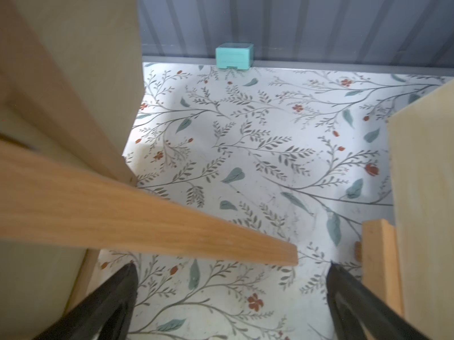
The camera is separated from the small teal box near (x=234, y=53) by 31.5 centimeters.
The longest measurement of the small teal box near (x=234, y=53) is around 6.3 centimeters.
